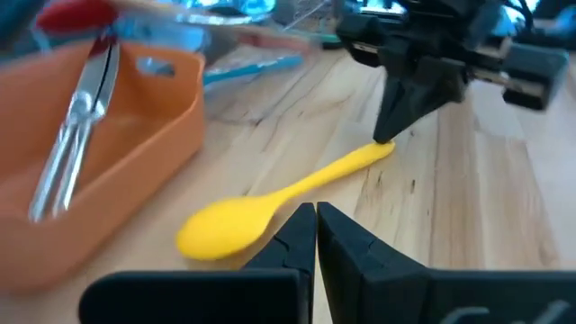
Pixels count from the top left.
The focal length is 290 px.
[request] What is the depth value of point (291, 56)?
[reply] Close to 42.7 centimeters.
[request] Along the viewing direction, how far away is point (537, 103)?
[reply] Roughly 21.2 centimeters from the viewpoint.
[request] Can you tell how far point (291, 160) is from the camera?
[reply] Somewhere near 26.1 centimeters.
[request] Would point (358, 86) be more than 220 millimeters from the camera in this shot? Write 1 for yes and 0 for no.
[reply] 1
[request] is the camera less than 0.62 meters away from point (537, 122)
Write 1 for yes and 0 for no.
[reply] 1
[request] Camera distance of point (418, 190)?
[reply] 23.1 centimeters, roughly.
